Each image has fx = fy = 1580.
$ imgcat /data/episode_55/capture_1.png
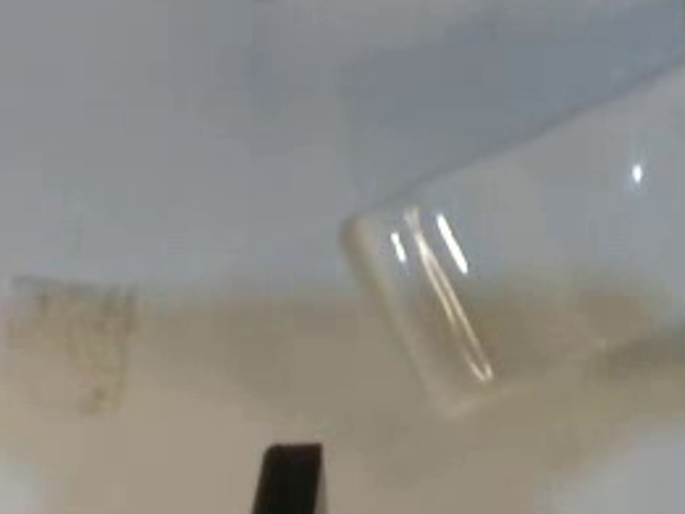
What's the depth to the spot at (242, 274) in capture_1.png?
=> About 234 millimetres from the camera.
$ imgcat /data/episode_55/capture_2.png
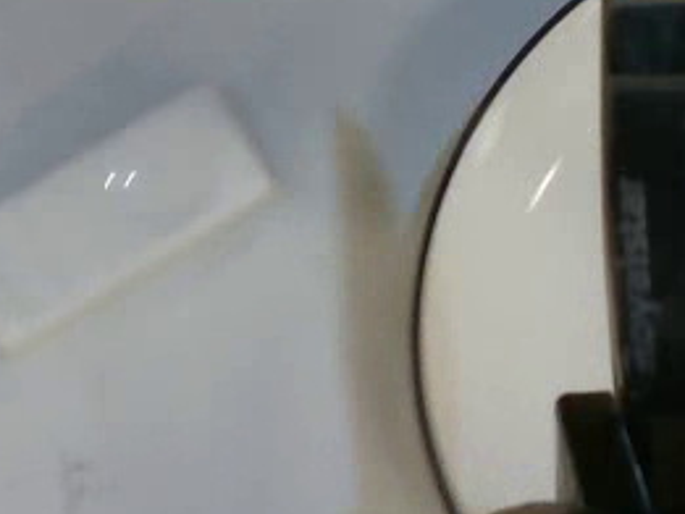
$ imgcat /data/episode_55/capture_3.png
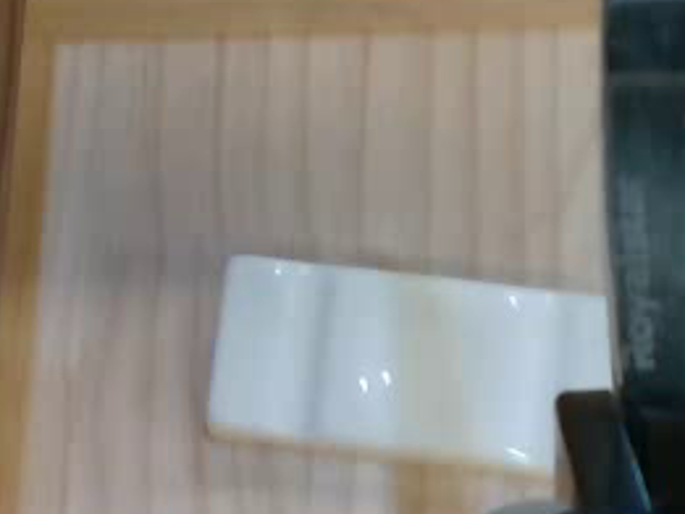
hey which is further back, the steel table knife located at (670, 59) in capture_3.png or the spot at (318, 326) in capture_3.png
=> Looks like the spot at (318, 326) in capture_3.png.
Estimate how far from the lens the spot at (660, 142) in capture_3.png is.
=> Estimated at 165 millimetres.
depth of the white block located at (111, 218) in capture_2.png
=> That's 371 millimetres.
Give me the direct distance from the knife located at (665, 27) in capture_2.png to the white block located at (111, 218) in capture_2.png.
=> About 229 millimetres.
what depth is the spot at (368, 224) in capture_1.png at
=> The depth is 225 millimetres.
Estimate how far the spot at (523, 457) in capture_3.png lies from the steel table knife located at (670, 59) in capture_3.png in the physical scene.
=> Roughly 225 millimetres.
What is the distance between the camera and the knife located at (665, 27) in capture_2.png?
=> About 159 millimetres from the camera.
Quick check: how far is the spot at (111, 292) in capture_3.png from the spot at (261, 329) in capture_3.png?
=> Straight line: 49 millimetres.
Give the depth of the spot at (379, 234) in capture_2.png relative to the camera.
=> 373 millimetres or so.
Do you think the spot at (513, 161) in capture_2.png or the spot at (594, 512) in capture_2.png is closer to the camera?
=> The spot at (594, 512) in capture_2.png is nearer.
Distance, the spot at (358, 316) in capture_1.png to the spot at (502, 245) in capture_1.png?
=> Roughly 25 millimetres in a straight line.
